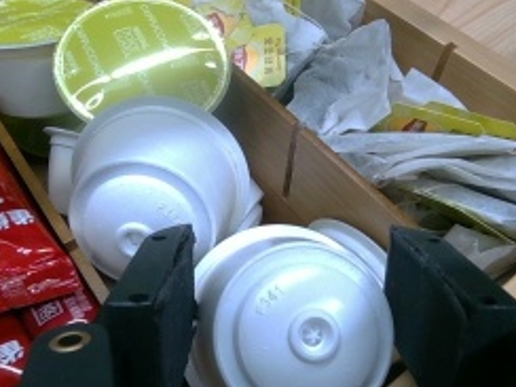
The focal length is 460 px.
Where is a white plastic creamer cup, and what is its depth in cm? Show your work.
Pixel: (292, 345)
Edge pixels: (200, 323), (391, 343)
Span in the image = sqrt((391 - 200)**2 + (343 - 323)**2) = 192 px
True span ~ 3.6 cm
Distance = focal length * true span / span in the image = 460 * 3.6 / 192 = 8.6 cm
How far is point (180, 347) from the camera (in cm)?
7.8
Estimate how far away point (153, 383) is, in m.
0.07
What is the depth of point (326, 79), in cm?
16.7
